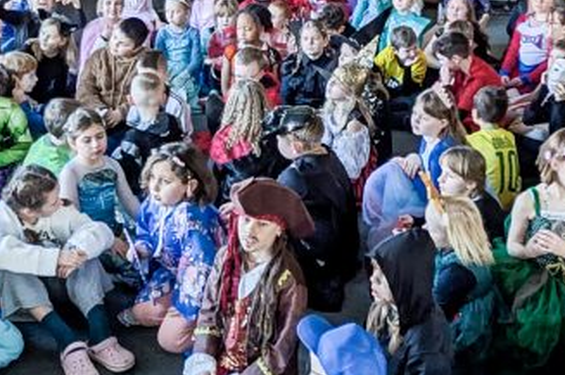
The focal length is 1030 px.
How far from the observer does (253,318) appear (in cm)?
352

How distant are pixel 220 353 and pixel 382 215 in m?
1.52

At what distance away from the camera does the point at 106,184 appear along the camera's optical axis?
461 centimetres

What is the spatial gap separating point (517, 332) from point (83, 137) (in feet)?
6.51

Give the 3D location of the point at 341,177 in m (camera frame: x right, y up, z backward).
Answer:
(0.26, 0.05, -4.69)

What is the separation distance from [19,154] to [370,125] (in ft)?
5.94

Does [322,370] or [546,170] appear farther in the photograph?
[546,170]

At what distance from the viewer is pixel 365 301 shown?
4727 mm

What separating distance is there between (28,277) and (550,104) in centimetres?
326

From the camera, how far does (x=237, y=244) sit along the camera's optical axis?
360 centimetres

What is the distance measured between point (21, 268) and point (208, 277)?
29.0 inches

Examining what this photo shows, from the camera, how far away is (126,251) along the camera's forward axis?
4.50 m

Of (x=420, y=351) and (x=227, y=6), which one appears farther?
(x=227, y=6)

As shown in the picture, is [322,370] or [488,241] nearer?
[322,370]

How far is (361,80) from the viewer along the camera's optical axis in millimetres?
5309

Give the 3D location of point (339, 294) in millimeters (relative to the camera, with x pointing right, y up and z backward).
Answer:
(250, -473, -4574)

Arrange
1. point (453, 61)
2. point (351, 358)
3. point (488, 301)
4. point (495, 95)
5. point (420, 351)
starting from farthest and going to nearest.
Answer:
point (453, 61) → point (495, 95) → point (488, 301) → point (420, 351) → point (351, 358)

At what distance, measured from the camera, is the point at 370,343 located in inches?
100

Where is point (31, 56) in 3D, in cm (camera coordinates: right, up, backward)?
(-148, 78, -605)

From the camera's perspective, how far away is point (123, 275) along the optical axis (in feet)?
15.2

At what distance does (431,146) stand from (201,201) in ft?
4.28

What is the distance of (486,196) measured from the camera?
4444 mm

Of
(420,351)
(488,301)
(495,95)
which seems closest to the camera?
(420,351)
